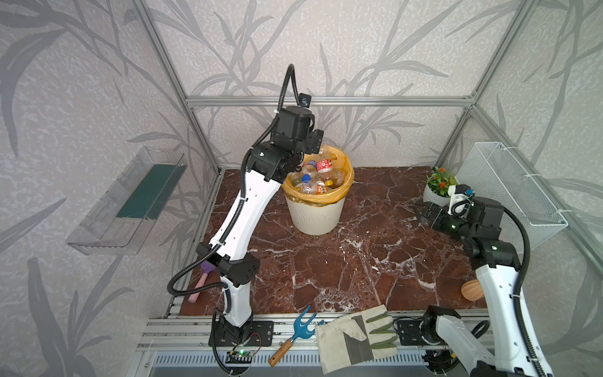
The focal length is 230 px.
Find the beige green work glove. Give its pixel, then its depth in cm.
(370, 334), 74.0 cm
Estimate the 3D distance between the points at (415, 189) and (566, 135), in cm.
57.2
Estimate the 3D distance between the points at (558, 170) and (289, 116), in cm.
76.6
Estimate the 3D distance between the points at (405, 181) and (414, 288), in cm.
52.9
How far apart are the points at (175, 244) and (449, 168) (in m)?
1.309
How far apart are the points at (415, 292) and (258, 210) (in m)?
0.689
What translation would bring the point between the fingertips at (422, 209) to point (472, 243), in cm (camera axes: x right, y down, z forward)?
0.8, 5.6, -22.6
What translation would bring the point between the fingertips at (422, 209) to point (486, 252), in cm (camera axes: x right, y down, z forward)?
1.4, 6.8, -25.9
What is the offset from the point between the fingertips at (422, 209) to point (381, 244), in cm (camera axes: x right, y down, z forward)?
-7.2, 16.5, 21.8
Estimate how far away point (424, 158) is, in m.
1.239
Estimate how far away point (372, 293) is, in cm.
83.3
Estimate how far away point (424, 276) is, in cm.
87.2
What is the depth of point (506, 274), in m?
0.457
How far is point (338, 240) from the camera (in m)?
0.969
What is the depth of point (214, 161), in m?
1.205
